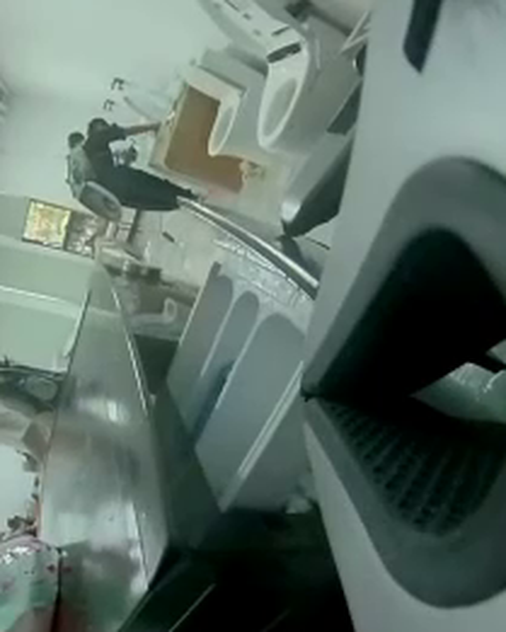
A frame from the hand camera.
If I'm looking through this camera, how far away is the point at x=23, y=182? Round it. 175 inches
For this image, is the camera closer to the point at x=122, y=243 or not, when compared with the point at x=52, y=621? no
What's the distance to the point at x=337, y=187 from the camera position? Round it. 8 inches
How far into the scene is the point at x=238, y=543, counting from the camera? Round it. 7 inches
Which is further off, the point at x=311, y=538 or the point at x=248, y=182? the point at x=248, y=182
